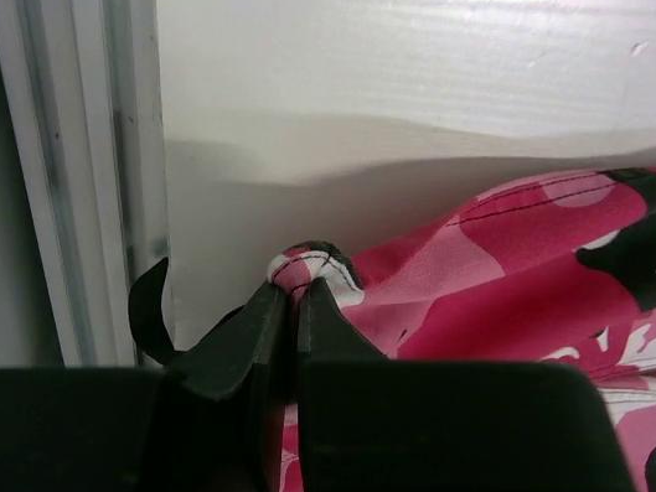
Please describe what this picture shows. A dark gripper holds a bunched piece of patterned pink, black and white fabric in front of a pale, glossy surface with a ridged, light-coloured frame at the left.
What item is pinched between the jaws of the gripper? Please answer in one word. Fabric
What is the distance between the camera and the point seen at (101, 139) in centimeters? About 18.2 cm.
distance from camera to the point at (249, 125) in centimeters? About 17.7 cm.
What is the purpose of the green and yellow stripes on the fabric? The fabric does not have green and yellow stripes; it has a blotchy pattern of pink, red, black and white.
